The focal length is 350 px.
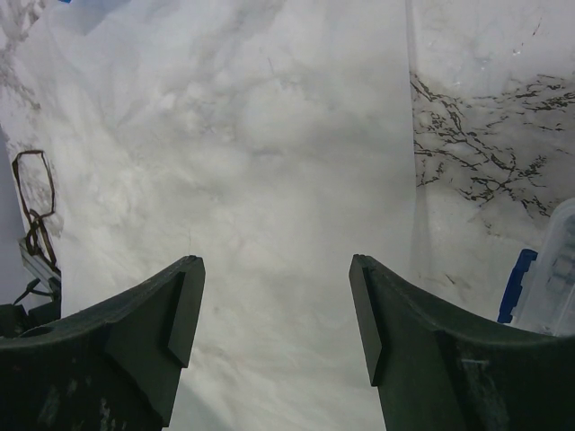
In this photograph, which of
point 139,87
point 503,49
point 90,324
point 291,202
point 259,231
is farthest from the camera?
point 139,87

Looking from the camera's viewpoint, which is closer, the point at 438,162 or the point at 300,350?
the point at 438,162

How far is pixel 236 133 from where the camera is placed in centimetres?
27.3

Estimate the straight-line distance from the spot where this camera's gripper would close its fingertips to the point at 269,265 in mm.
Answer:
137

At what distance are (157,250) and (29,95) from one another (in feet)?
1.25

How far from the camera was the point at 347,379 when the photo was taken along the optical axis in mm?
261

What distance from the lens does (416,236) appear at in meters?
0.20

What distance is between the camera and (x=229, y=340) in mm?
348

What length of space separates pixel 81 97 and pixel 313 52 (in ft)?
1.15

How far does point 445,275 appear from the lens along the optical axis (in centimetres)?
19.6

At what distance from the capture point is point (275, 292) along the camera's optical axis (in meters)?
0.29

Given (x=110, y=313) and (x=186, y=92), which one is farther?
(x=186, y=92)

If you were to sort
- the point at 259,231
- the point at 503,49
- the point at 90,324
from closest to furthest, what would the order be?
the point at 90,324
the point at 503,49
the point at 259,231

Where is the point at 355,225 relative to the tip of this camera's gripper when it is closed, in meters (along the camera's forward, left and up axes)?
(0.076, -0.047, 0.015)

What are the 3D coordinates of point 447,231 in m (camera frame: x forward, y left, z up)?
(0.189, -0.085, -0.007)

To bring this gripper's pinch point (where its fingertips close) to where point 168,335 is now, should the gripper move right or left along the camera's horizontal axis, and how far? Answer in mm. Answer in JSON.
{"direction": "left", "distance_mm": 32}

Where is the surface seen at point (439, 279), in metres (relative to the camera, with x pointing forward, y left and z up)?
(0.199, -0.085, -0.035)

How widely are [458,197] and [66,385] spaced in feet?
0.59

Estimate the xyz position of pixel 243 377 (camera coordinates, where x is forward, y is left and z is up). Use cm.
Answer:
(34.8, 4.7, -15.9)

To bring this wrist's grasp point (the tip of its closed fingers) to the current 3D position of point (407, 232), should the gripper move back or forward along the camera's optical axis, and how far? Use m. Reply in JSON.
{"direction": "forward", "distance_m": 0.055}

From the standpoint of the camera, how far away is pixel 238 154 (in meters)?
0.28

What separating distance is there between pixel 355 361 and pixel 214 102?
22.5 cm

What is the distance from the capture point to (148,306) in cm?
9.5

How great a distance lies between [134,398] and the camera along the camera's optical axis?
86 mm

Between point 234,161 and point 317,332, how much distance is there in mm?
149

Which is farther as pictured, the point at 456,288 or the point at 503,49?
the point at 456,288

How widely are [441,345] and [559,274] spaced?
4.20 inches
